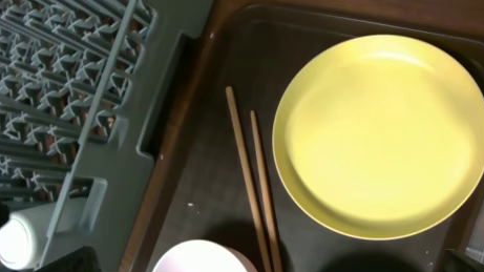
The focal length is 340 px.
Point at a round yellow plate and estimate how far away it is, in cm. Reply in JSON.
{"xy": [383, 128], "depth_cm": 31.7}
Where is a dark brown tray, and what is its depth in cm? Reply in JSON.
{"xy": [273, 38], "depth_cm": 37.8}
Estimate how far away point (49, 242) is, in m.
0.321
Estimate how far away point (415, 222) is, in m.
0.290
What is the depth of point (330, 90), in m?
0.342
